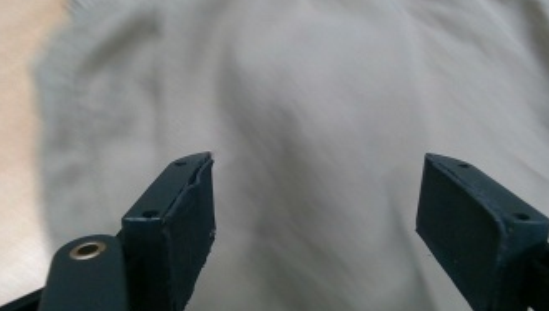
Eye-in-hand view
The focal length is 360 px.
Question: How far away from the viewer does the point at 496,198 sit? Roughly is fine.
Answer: 7 cm

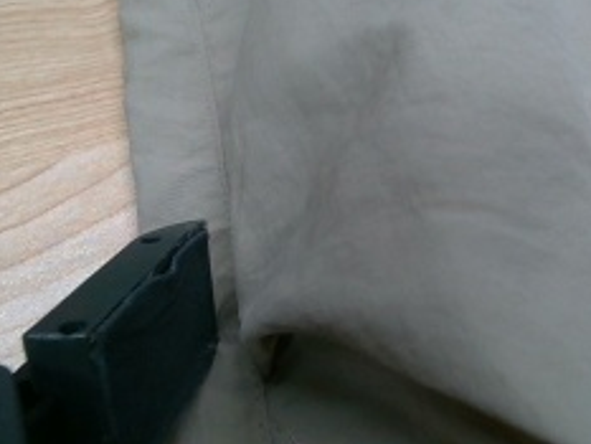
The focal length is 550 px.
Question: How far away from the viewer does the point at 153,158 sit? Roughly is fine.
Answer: 13 cm

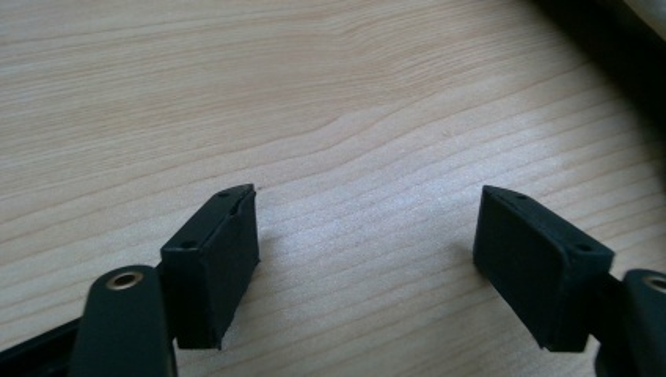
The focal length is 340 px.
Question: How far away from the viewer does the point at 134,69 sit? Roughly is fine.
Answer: 15 cm

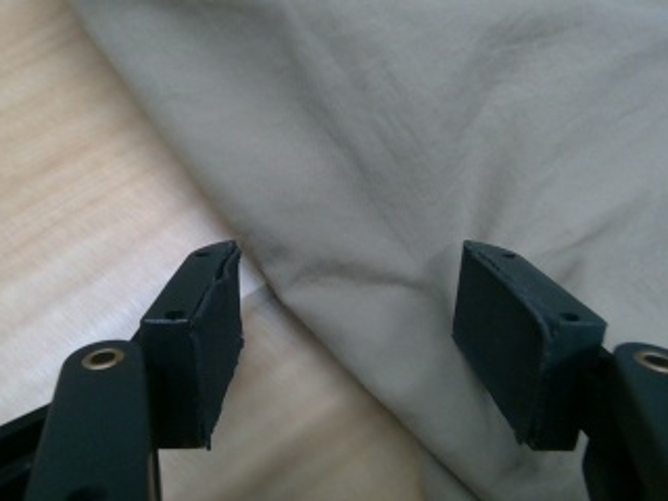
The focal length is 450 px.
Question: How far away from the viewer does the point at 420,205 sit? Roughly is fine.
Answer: 11 cm

